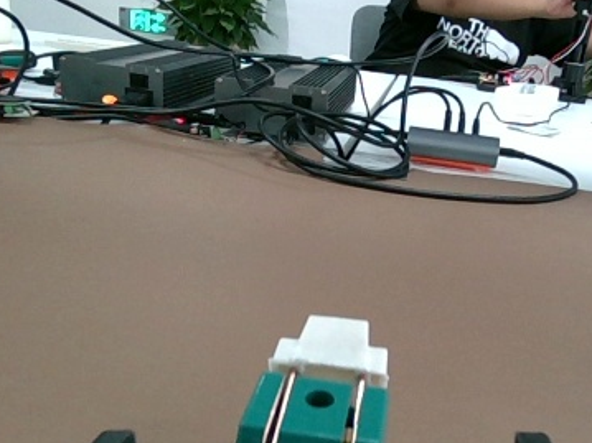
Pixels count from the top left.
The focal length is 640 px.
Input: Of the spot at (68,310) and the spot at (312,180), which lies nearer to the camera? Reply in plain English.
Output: In the comparison between the spot at (68,310) and the spot at (312,180), the closer to the camera is the spot at (68,310).
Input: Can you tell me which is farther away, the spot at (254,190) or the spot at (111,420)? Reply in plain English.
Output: Between the spot at (254,190) and the spot at (111,420), the object deeper in the scene is the spot at (254,190).
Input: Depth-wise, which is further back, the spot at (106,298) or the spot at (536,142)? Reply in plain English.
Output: Comparing the spot at (106,298) with the spot at (536,142), the object at greater depth is the spot at (536,142).
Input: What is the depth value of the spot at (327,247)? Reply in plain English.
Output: The camera sees the spot at (327,247) at a depth of 422 mm.
